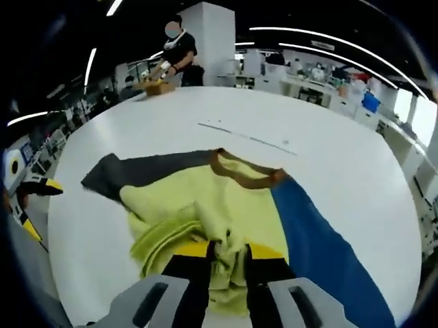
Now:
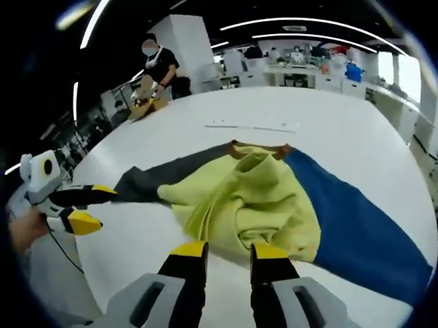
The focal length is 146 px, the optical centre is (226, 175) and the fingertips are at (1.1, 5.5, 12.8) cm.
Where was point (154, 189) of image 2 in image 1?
[119, 187]
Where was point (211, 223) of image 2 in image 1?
[158, 257]
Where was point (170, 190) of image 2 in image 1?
[132, 195]
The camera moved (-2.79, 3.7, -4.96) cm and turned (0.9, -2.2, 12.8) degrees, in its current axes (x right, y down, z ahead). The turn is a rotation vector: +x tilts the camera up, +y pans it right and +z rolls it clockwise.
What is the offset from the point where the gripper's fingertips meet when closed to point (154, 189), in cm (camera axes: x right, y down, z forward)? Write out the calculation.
Same point in image 1: (119, 187)
Lens distortion: too large to triangulate
Depth by eye ≈ 27.3 cm
Right of the camera ≈ -14.8 cm
Down from the camera ≈ 2.9 cm
From the fingertips = (right, down, depth) - fingertips = (-14.8, 2.9, 27.3) - (1.1, 5.5, 12.8) = (-15.9, -2.6, 14.5) cm
If I closed now, would that point be between the fingertips? no
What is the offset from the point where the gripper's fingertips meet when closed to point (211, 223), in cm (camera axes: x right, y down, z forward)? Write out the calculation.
Same point in image 1: (158, 257)
Lens distortion: too large to triangulate
Depth by eye ≈ 16.4 cm
Right of the camera ≈ -1.7 cm
Down from the camera ≈ 5.6 cm
From the fingertips = (right, down, depth) - fingertips = (-1.7, 5.6, 16.4) - (1.1, 5.5, 12.8) = (-2.8, 0.1, 3.6) cm
If I closed now, would that point be between the fingertips? no
